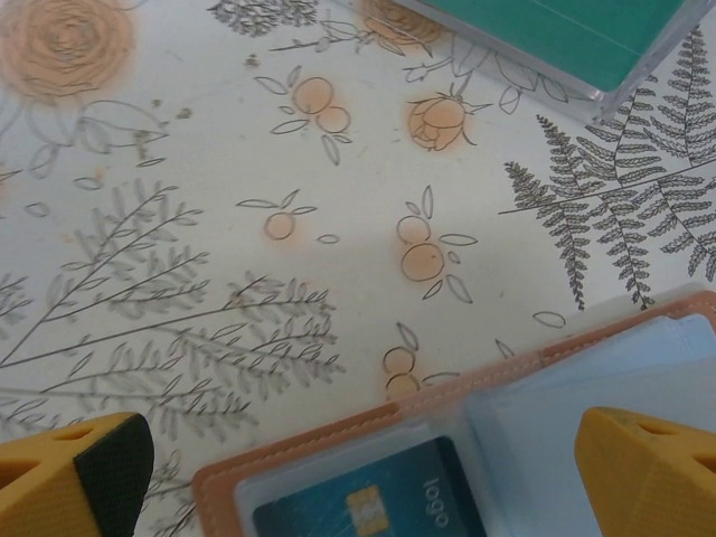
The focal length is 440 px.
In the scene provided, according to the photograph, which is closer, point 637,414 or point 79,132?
point 637,414

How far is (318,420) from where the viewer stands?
0.123 metres

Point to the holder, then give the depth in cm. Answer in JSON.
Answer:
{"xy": [337, 442], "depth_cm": 11.7}

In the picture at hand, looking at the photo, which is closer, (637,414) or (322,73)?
(637,414)

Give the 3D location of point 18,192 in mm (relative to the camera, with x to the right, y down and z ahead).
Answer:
(-97, -22, 126)

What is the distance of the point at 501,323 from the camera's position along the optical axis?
0.129 m

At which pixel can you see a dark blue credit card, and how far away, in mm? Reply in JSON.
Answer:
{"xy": [369, 509], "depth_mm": 110}

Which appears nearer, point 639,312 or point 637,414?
point 637,414

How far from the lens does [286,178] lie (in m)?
0.131

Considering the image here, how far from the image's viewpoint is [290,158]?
132mm

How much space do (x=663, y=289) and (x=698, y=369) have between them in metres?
0.025

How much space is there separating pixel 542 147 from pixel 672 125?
0.045 metres

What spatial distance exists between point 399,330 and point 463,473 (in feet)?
0.134

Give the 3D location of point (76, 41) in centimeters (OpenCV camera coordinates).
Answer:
(-8.5, -7.0, 13.4)

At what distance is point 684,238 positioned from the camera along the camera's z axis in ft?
0.446

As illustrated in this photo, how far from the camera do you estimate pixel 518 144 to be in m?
0.137

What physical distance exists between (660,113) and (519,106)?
4.7cm

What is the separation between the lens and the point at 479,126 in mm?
137

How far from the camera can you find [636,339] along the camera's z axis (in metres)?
0.122
